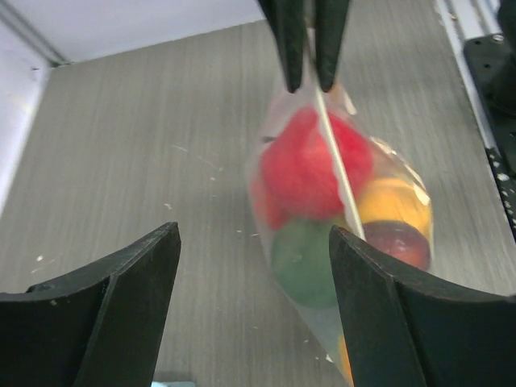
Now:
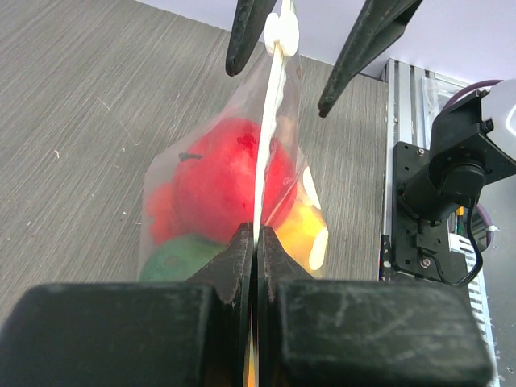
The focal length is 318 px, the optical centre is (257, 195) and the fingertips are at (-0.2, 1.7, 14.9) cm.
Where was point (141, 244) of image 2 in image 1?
[263, 243]
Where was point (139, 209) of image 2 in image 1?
[249, 222]
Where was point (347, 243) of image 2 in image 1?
[451, 174]
